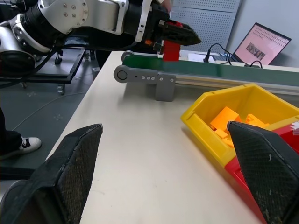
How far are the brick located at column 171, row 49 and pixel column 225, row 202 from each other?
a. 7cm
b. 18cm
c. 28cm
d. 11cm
c.
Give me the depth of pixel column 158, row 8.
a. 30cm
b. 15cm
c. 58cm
a.
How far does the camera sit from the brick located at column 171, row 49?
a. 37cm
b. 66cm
a.
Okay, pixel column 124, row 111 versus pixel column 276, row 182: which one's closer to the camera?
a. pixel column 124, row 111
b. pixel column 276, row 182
b.
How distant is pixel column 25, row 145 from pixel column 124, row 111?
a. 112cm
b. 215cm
a.
